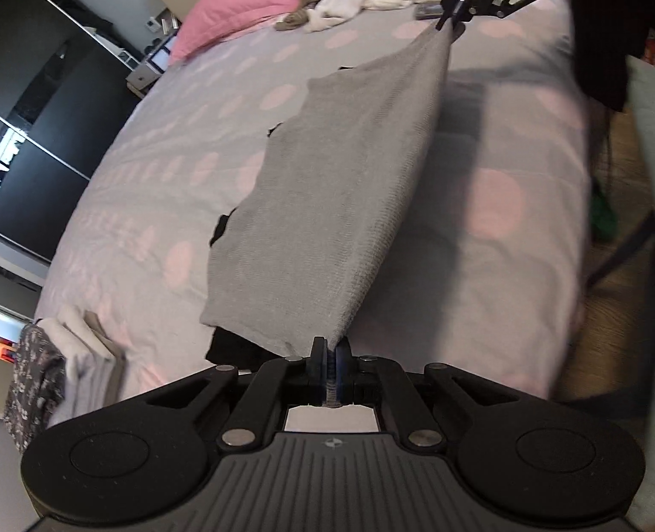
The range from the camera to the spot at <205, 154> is 0.52 metres.
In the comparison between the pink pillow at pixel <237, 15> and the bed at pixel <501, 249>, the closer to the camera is the bed.
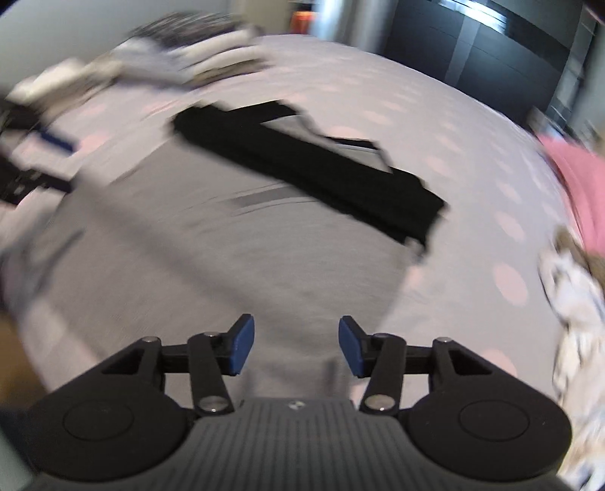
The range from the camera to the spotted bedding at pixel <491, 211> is 0.40 metres.
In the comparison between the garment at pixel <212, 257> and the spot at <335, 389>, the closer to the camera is the spot at <335, 389>.
